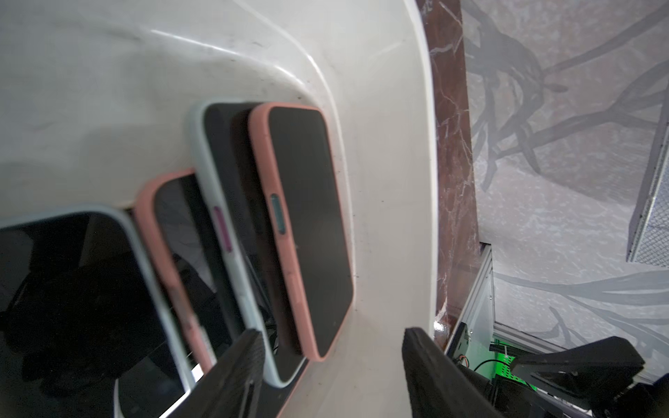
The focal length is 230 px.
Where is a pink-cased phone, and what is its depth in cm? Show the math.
Location: (300, 166)
Opposite edges: (280, 102), (337, 336)
Apparent span = sqrt((337 - 280)^2 + (336 - 102)^2) = 241 px
Real span: about 14.3 cm
Depth = focal length * real span / apparent span = 230 * 14.3 / 241 = 13.6 cm
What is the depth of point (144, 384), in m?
0.100
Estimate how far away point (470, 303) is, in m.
0.519
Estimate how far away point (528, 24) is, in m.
0.366
